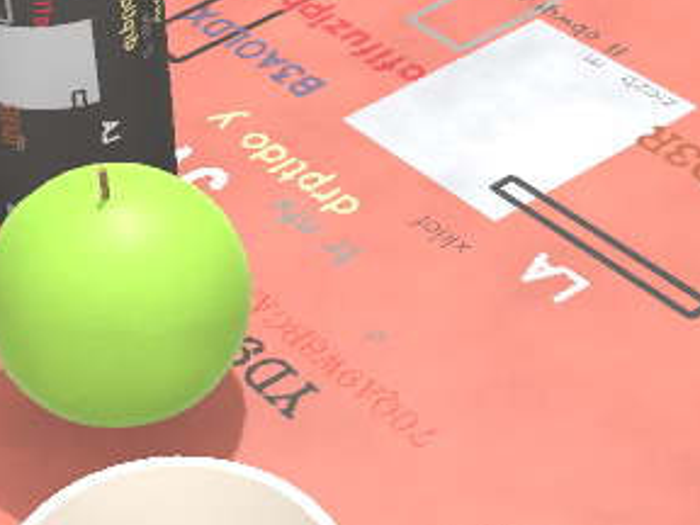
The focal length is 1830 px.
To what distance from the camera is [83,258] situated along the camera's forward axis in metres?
0.524

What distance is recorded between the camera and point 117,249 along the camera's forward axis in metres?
0.525

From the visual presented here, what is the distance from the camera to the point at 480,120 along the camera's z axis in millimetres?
695

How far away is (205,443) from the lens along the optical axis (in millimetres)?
567

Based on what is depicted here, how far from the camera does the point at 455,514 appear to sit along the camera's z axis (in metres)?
0.546

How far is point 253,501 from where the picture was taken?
0.430 metres

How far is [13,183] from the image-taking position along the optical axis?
0.622 metres
